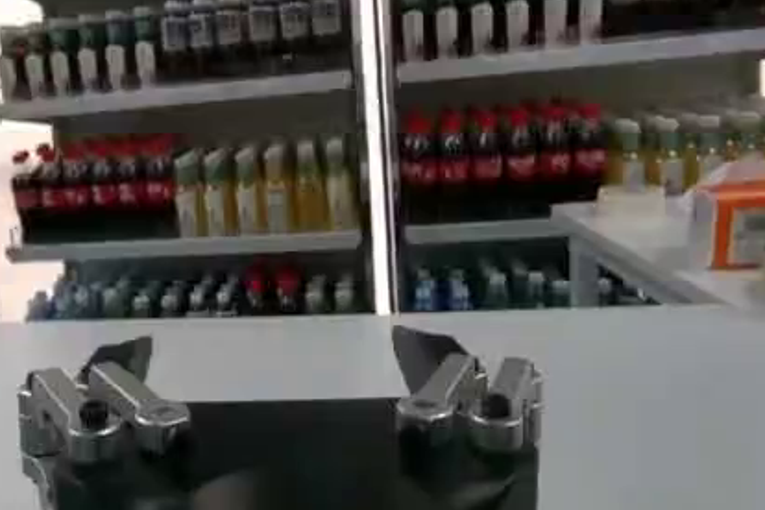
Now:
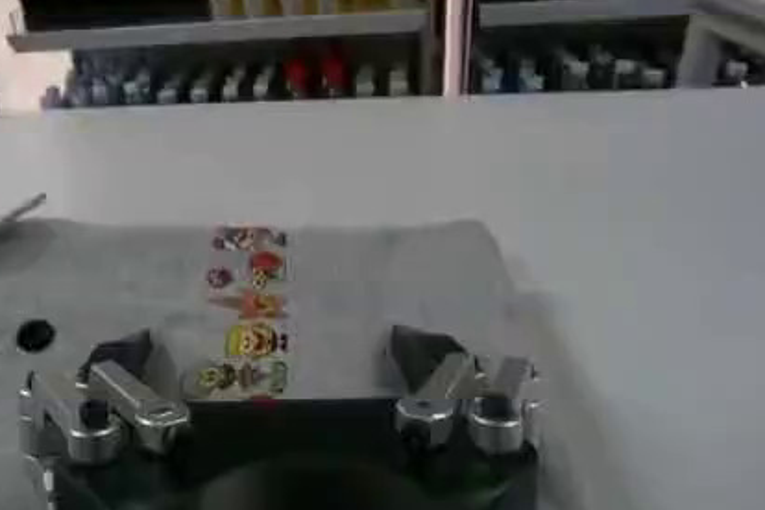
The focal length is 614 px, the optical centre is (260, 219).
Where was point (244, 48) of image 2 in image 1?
[210, 260]
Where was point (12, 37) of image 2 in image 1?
[9, 250]
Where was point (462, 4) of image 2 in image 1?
[386, 230]
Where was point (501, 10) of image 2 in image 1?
[423, 230]
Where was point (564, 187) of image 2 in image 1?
[363, 390]
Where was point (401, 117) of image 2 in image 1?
[277, 333]
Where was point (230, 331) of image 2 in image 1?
hidden
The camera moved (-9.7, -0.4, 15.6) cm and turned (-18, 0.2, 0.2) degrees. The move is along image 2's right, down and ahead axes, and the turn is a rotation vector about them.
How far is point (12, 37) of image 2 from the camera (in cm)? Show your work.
In image 1: (9, 250)
Lens distortion: small
Without the rotation = (9, 250) rotated by (18, -0.2, -0.2) degrees = (-2, 54)
Parallax in y = 54 − 37 = 17 px
Pixels from centre = 54 − 219 = -165 px
Depth = (focal length × move down − pixels from centre × move ahead) / parallax = (614 × (-0.4) − (-165) × 15.6) / 17 = (-245.6 − (-2574)) / 17 = 2328.4 / 17 = 137.0 cm
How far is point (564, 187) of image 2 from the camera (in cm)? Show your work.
In image 1: (363, 390)
Lens distortion: small
Without the rotation = (363, 390) rotated by (18, -0.2, -0.2) degrees = (357, 192)
Parallax in x = 357 − 564 = -207 px
Pixels from centre = 357 − 260 = 97 px
Depth = (focal length × move right − pixels from centre × move ahead) / parallax = (614 × (-9.7) − 97 × 15.6) / (-207) = (-5955.8 − 1513.2) / (-207) = -7469 / (-207) = 36.1 cm
